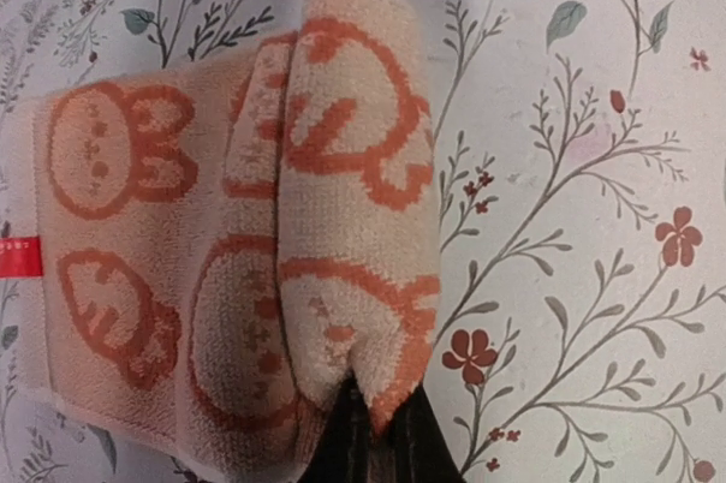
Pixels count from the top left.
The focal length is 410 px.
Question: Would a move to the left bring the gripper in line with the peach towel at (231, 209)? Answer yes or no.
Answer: yes

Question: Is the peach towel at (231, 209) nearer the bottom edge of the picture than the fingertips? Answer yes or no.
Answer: no

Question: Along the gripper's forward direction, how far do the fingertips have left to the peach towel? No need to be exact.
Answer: 20mm

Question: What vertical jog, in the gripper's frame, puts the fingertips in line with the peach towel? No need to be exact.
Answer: up 42mm

